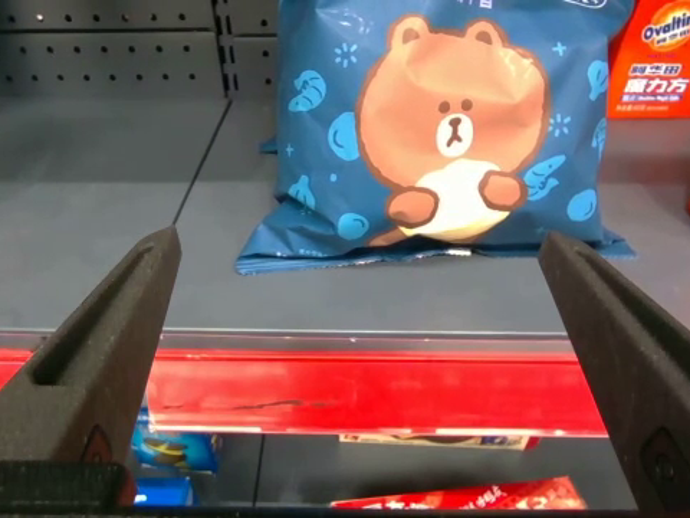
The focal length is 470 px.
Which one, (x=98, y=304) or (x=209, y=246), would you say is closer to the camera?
(x=98, y=304)

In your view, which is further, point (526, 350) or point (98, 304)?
point (526, 350)

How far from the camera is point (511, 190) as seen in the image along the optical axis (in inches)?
8.80

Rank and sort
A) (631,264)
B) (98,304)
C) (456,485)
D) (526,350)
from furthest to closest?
1. (456,485)
2. (631,264)
3. (526,350)
4. (98,304)

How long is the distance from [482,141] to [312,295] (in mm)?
109

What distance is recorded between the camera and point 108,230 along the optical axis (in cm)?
28.0

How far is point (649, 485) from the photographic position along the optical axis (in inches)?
3.26

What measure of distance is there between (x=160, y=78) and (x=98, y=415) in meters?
0.44

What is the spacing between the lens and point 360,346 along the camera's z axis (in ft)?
0.71

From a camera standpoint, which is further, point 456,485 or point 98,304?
point 456,485

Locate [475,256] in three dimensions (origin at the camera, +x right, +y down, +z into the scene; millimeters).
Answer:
(72, -1, 263)

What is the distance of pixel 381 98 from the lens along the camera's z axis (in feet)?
0.67

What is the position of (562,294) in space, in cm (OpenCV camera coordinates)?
(5.3, 0.9, 11.5)

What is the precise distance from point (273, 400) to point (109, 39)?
0.39 meters

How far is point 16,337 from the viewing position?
21.7cm

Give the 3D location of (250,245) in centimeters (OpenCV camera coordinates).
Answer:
(-5.0, -0.7, 25.0)

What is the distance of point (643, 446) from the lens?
85mm

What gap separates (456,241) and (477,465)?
48.3 centimetres

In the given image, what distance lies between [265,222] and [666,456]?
204 mm

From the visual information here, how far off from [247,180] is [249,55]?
17.3 centimetres

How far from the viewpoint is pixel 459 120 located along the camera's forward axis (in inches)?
8.22

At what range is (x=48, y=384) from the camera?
0.248ft

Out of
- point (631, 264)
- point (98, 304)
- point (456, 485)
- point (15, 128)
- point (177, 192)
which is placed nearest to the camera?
point (98, 304)
